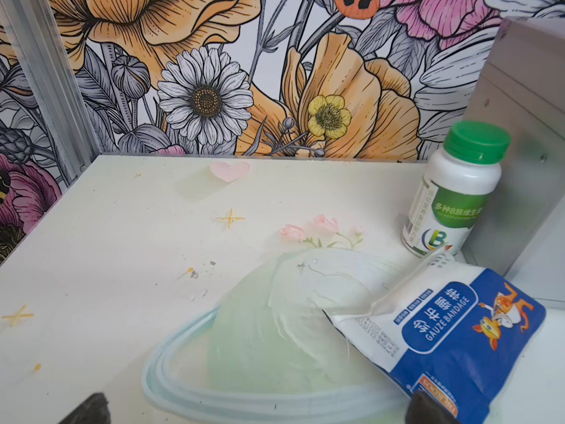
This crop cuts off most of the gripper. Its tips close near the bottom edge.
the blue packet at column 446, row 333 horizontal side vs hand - Right
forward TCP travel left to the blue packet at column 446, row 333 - 8.4 cm
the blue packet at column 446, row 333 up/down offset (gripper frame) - Down: 4.9 cm
